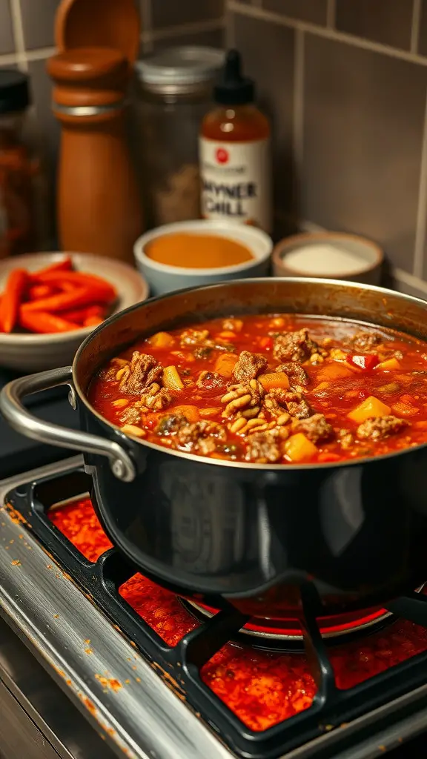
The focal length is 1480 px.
Input: Give an estimate of the distance between the wooden pepper grinder at <94, 153> and the red pepper piece at <66, 301>. (Unit: centimetres) Round it. Just the number.
Output: 16
Input: Give an estimate of the distance between the white ceramic bowl at <204, 276> and the glass spice jar at <173, 128>. (Unit: centimetres) Round it. Just the number.
Output: 20
Input: Give an estimate of the distance between the bowl of white cream at <329, 257> and the sauce bottle at <236, 152>. (Unit: centimetres) Round it. Just the number.
Output: 12
